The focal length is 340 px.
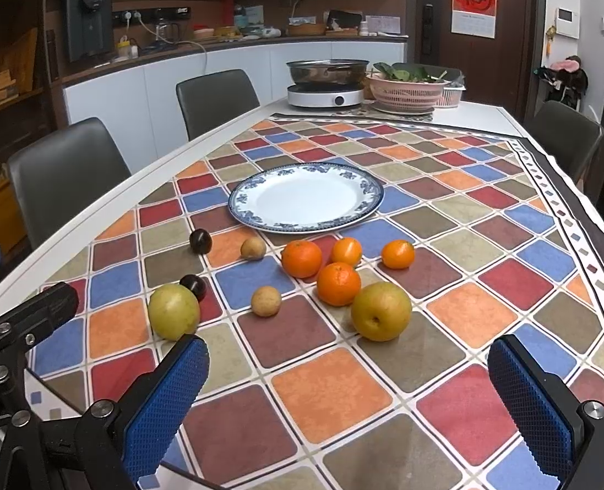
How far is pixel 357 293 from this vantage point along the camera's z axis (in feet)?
0.973

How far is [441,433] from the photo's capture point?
192mm

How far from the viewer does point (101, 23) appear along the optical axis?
1125 mm

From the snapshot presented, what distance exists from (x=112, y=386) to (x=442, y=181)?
1.751 feet

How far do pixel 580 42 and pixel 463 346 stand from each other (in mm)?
2527

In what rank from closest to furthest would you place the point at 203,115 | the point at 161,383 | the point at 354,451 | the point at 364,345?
the point at 161,383
the point at 354,451
the point at 364,345
the point at 203,115

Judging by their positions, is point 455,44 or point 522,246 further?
point 455,44

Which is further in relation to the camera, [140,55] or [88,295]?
[140,55]

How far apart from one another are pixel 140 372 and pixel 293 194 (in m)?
0.331

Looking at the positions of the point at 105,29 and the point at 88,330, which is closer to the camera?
the point at 88,330

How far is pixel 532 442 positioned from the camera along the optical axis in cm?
6.4

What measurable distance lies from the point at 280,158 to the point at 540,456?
0.632 m

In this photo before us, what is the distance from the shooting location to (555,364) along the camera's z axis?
215mm

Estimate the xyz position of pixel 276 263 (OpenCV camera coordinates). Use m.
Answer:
(-0.028, 0.020, 0.368)

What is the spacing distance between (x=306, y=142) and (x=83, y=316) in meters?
0.559

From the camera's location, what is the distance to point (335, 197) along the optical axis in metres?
0.484

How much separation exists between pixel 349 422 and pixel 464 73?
2.581m

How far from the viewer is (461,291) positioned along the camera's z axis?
30.5 centimetres

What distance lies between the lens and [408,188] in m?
0.500

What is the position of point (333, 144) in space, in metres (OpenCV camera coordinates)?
(0.064, -0.210, 0.689)

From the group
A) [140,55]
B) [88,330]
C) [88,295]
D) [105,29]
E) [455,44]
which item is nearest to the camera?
[88,330]

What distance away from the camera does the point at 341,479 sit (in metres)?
0.175

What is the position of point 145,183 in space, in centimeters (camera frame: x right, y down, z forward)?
(-30.3, -11.3, 59.6)
